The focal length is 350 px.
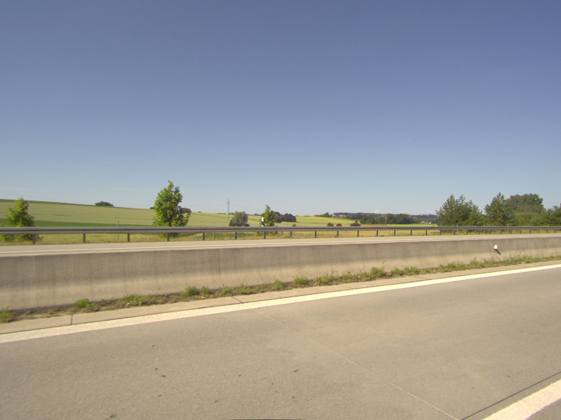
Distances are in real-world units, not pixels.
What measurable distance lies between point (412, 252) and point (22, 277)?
28.7ft

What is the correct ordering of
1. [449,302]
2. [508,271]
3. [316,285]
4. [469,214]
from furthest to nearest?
[469,214], [508,271], [316,285], [449,302]

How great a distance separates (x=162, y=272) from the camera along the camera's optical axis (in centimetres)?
592

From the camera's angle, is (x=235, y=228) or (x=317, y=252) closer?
(x=317, y=252)

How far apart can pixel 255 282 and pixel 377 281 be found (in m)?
2.73

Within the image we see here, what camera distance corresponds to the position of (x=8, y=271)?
479cm

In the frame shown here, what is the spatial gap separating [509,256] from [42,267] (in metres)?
13.2

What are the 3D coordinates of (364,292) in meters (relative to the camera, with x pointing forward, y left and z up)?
(6.59, -1.59, -1.49)

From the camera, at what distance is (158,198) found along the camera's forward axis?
74.2 ft

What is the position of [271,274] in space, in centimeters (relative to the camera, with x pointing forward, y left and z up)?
(703, 18, -127)

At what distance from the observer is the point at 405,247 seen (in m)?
9.51

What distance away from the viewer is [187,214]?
24.0 metres

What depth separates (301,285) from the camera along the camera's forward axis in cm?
692

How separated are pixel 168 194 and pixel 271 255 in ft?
58.5

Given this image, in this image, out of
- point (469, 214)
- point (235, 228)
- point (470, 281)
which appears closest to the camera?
point (470, 281)

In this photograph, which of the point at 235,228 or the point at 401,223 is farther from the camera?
the point at 401,223

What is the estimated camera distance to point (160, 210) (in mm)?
23048

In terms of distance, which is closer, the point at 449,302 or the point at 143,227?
the point at 449,302

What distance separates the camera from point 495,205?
152ft

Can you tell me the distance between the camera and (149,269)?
5834 millimetres

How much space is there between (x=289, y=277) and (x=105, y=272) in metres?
3.51

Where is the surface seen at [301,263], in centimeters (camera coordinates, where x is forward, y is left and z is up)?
(759, -45, -113)

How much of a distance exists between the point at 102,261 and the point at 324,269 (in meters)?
4.54
